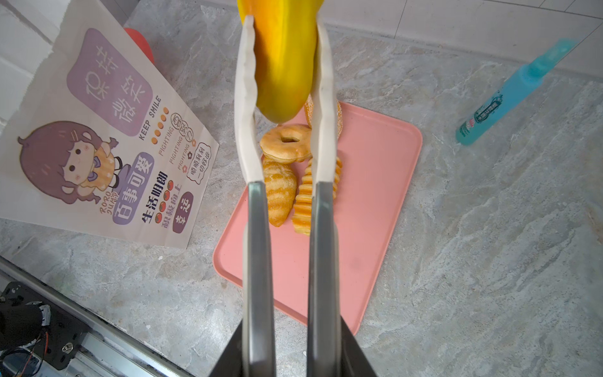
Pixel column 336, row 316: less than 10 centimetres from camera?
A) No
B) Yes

B) Yes

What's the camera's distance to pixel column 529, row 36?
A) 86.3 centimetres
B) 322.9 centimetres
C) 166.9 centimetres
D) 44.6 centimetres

D) 44.6 centimetres

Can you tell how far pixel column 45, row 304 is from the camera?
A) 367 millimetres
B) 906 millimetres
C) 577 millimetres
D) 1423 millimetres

A) 367 millimetres

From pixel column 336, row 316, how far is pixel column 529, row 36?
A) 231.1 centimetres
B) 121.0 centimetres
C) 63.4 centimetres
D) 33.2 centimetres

C) 63.4 centimetres

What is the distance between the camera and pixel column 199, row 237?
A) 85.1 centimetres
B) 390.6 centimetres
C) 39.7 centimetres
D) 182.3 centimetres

C) 39.7 centimetres

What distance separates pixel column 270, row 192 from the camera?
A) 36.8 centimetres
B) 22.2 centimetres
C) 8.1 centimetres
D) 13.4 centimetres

A) 36.8 centimetres

